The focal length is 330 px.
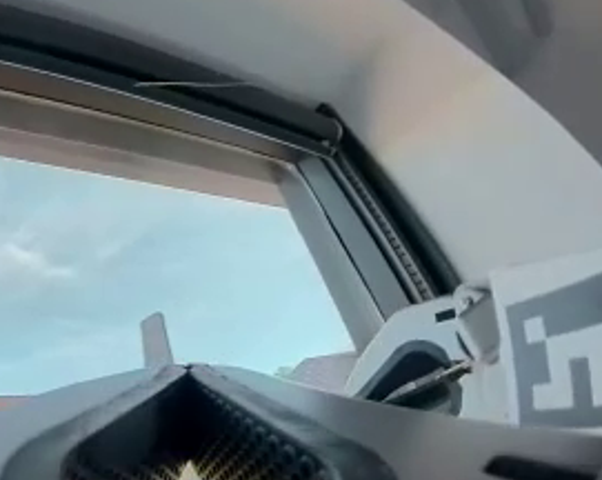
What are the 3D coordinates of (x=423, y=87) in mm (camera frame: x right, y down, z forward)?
(225, -257, 574)

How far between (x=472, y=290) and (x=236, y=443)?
0.534 ft

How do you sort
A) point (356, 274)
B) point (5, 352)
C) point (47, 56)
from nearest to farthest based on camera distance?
1. point (47, 56)
2. point (5, 352)
3. point (356, 274)

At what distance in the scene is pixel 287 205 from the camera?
2.343 feet

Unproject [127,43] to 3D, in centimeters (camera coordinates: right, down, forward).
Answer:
(-19.8, -24.4, 33.0)

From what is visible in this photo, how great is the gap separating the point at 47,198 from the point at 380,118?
59.1cm

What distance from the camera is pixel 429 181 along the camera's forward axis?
0.568 metres

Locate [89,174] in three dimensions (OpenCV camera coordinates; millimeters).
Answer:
(-318, -100, 436)

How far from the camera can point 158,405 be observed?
8.4 cm

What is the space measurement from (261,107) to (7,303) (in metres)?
0.472

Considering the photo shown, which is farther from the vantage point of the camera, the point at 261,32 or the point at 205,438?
the point at 261,32

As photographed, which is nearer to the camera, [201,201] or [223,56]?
[223,56]

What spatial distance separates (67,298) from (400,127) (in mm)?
619

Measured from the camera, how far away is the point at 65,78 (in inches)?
10.86

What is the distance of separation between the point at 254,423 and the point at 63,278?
1.482 ft

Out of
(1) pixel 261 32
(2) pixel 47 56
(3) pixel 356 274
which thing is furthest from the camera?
(3) pixel 356 274

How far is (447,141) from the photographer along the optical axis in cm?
55.1

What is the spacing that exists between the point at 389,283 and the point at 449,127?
26.7 centimetres

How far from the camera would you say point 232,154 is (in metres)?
0.600

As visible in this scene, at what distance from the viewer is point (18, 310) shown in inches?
13.62

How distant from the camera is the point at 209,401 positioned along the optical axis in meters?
0.091

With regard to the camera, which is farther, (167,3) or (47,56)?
(167,3)

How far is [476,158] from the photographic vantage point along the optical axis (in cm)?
52.1
